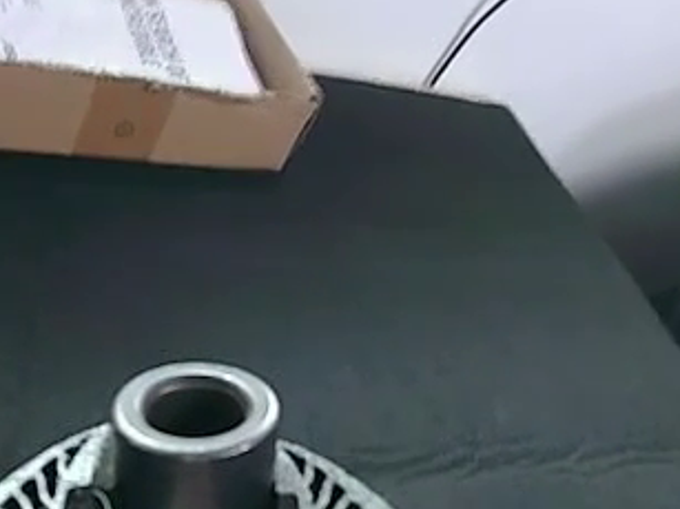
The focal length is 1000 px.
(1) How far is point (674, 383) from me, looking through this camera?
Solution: 0.581 m.
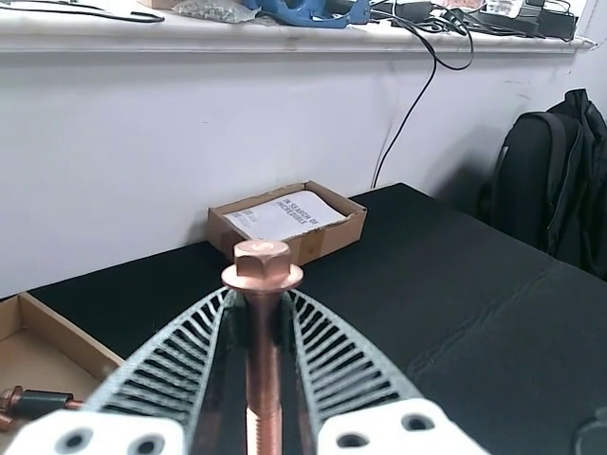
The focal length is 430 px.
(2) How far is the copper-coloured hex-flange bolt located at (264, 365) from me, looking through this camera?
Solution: 0.131 m.
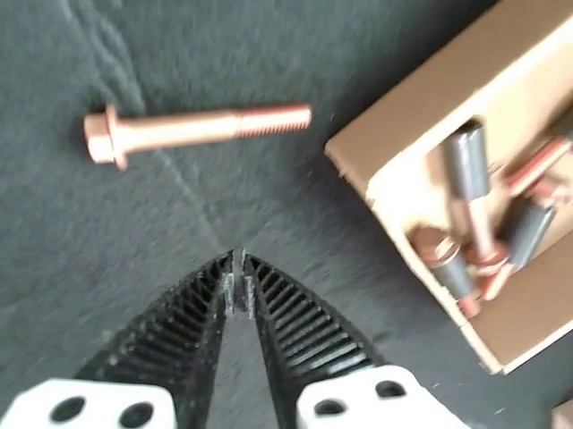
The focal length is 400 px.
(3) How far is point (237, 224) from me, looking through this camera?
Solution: 0.169 m.
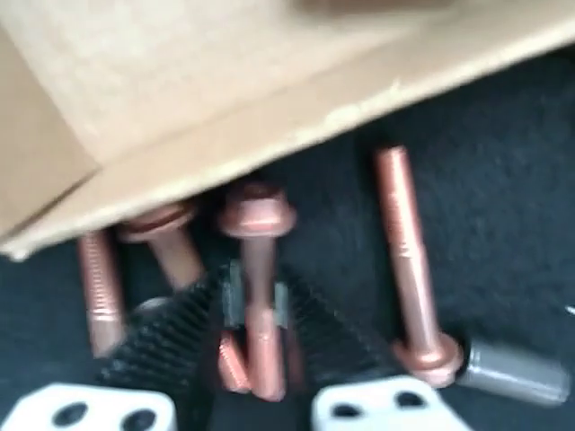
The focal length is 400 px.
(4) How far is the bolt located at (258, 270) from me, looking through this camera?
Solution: 0.120 m.
